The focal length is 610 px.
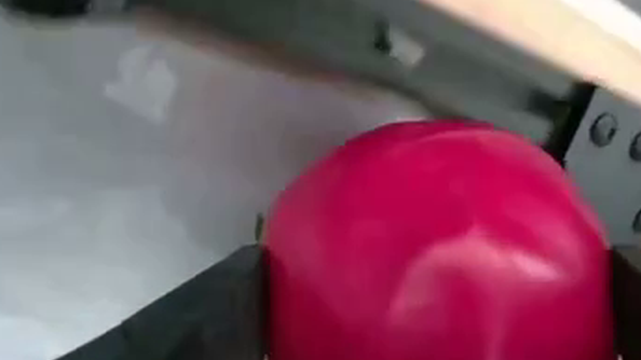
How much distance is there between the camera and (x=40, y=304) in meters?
0.12

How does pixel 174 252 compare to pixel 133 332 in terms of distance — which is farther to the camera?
pixel 174 252

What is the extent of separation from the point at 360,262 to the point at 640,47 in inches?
4.56

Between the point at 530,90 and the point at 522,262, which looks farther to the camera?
the point at 530,90

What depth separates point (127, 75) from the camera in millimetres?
112

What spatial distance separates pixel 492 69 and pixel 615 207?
6.2cm

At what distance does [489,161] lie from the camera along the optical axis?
9.4 cm

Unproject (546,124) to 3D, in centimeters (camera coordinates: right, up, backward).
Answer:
(5.7, 1.4, -14.8)

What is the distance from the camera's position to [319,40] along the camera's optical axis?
11.2 centimetres

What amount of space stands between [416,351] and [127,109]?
6.8cm

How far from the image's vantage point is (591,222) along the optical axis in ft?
0.31

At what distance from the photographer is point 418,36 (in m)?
0.12

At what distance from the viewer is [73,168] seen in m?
0.12

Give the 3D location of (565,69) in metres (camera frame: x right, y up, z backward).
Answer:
(0.061, 0.027, -0.144)

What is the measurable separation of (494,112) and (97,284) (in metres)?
0.09

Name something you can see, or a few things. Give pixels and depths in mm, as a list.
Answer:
- red apple (435,297): 85 mm

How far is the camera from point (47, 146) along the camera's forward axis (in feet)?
0.37

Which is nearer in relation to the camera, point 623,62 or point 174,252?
point 174,252
